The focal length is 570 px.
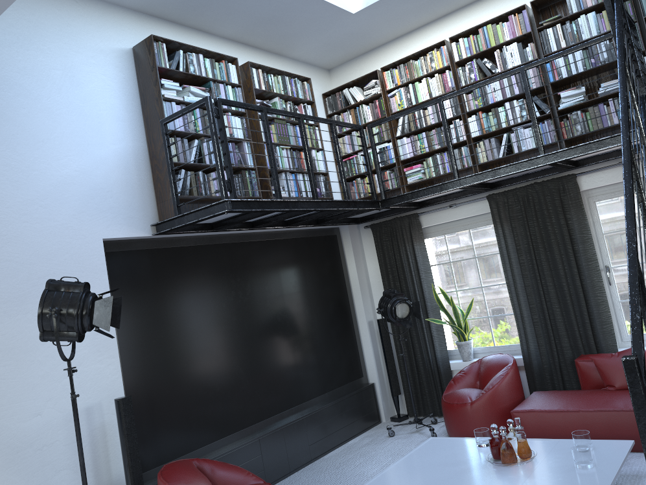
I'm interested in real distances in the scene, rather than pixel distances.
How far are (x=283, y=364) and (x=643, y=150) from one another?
4031 millimetres

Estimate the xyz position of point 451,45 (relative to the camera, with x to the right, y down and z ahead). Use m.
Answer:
(1.41, -2.16, 6.22)

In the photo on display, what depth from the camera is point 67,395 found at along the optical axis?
4090 mm

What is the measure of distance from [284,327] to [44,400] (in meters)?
2.63

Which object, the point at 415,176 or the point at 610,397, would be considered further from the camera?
the point at 415,176

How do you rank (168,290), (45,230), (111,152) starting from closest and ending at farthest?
(45,230) < (111,152) < (168,290)

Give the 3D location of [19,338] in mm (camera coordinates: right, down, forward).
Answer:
(-2051, 649, 3908)

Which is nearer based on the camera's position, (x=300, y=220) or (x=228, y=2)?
(x=228, y=2)

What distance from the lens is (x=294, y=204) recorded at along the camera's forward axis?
197 inches

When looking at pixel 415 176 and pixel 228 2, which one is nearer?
pixel 228 2

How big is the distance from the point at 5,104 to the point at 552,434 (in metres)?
5.10

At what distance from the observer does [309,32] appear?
20.7ft

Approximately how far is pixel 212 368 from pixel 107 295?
129cm

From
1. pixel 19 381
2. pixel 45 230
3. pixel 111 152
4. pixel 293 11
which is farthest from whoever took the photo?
pixel 293 11

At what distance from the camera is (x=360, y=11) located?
6023 mm

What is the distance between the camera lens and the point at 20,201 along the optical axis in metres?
4.07

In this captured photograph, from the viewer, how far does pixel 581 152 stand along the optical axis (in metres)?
4.88

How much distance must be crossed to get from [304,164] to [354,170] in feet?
3.12

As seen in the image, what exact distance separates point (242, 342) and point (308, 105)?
2.81 meters

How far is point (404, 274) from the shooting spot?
22.8ft

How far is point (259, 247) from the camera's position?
239 inches

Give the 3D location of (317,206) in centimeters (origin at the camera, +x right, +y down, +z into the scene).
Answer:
(-5, -33, 526)

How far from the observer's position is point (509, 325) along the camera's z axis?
645 cm
